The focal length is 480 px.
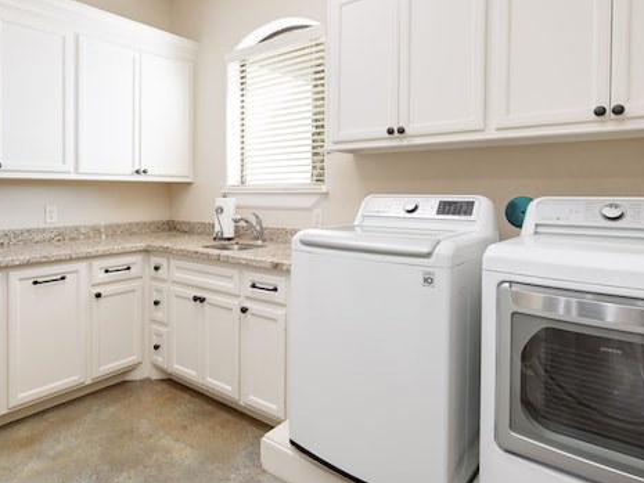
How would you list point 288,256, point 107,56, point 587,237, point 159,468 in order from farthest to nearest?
1. point 107,56
2. point 288,256
3. point 159,468
4. point 587,237

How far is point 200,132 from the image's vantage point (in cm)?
367

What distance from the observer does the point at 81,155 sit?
2.92 m

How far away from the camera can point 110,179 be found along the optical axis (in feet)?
10.2

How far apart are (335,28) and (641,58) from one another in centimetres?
132

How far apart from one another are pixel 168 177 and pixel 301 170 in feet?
3.44

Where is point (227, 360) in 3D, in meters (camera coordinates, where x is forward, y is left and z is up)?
(2.67, 0.54, -0.68)

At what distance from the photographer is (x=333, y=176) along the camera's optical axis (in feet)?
9.66

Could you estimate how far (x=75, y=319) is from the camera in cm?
268

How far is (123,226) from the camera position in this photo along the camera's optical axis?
11.6ft

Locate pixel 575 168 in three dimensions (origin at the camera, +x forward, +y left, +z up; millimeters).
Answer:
(2191, -1083, 315)

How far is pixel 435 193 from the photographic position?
256 cm

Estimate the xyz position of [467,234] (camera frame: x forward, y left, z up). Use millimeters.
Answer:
(1908, -552, 26)

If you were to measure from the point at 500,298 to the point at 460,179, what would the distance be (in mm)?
1111

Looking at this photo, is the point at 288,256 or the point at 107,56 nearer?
the point at 288,256

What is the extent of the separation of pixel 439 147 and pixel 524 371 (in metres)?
1.26

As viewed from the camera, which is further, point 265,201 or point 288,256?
point 265,201

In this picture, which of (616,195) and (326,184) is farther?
(326,184)

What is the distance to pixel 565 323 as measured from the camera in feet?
4.59

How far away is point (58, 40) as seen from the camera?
9.07 ft

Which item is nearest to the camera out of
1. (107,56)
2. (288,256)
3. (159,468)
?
(159,468)

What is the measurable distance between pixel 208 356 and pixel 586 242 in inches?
78.9

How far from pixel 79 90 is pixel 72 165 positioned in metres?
0.47
